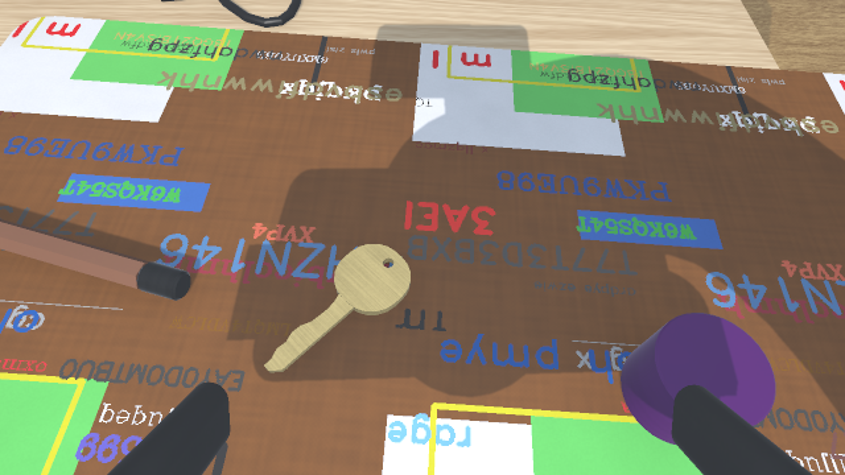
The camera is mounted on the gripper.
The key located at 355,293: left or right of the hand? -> My answer: left.
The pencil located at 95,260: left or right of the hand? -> My answer: left.
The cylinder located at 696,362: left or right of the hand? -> My answer: right.
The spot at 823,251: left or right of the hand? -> My answer: right.
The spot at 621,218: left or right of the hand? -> My answer: right.
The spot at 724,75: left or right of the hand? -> My answer: right.
